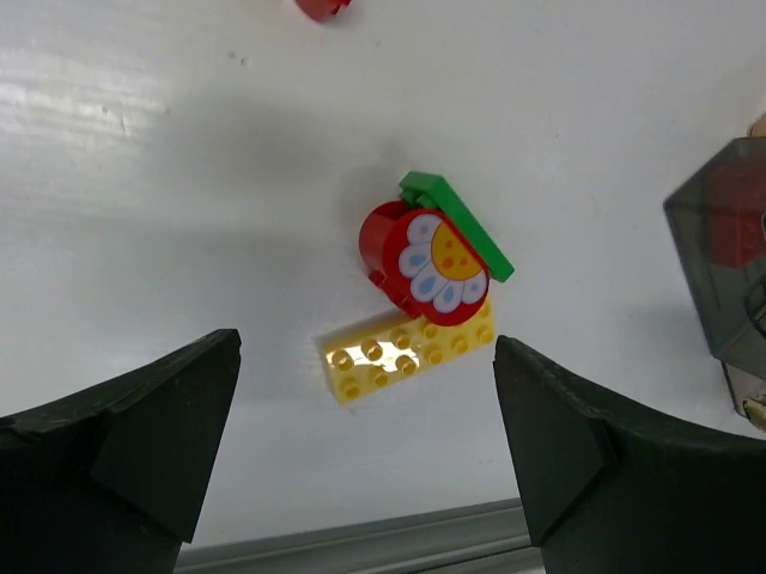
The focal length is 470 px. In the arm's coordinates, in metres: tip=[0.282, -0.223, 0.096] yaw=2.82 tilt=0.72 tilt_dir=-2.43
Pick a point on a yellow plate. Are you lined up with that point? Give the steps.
Yellow plate: pixel (407, 349)
Where the gripper would land, going straight down: (297, 281)
Offset right in the picture ≈ 0.054 m
Offset up in the picture ≈ -0.040 m
Picture right, in the arm's axes = (cos(yaw), sin(yaw)) = (cos(2.82), sin(2.82)) = (-0.949, 0.316)
Picture up, in the arm's axes = (-sin(yaw), cos(yaw)) = (-0.316, -0.949)
Move = offset right × picture right + offset up × picture up = 0.054 × (-0.949, 0.316) + (-0.040) × (-0.316, -0.949) = (-0.039, 0.055) m
Goal = tip + move = (0.282, -0.223) + (-0.039, 0.055) = (0.243, -0.168) m
Length of the move = √((-0.039)² + 0.055²) = 0.067 m
Lined up (within 0.02 m)? 0.067 ≥ 0.02, so no
